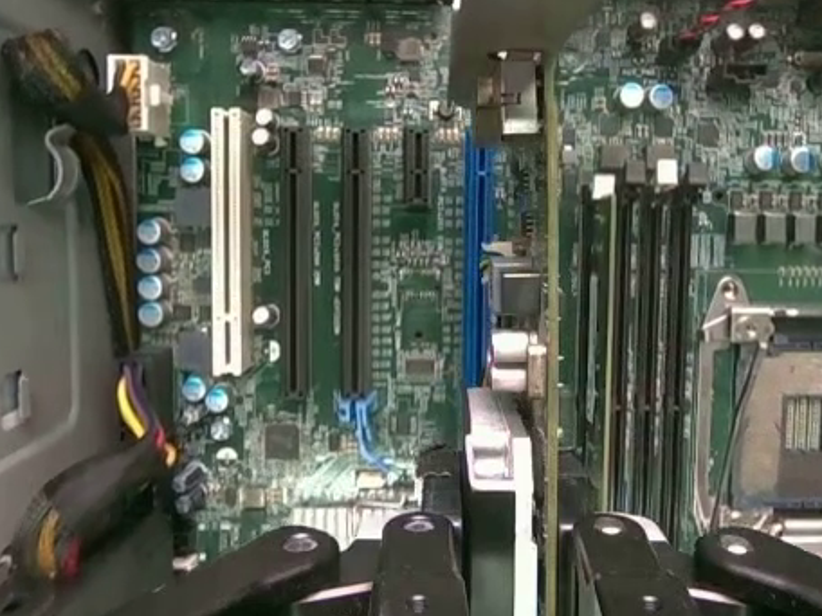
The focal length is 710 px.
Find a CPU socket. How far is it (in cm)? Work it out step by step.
Location: (801, 418)
Edge pixels: (797, 529), (805, 306)
Size in pixels = √((805 - 797)² + (529 - 306)²) = 223 px
True size ≈ 7.9 cm
Distance from the camera = focal length · true size / size in pixels = 710 · 7.9 / 223 = 25.2 cm
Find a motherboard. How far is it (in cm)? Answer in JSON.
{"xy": [402, 287], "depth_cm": 24.3}
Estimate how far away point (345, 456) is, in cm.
24.6
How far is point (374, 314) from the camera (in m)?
0.244
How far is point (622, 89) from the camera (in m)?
0.233
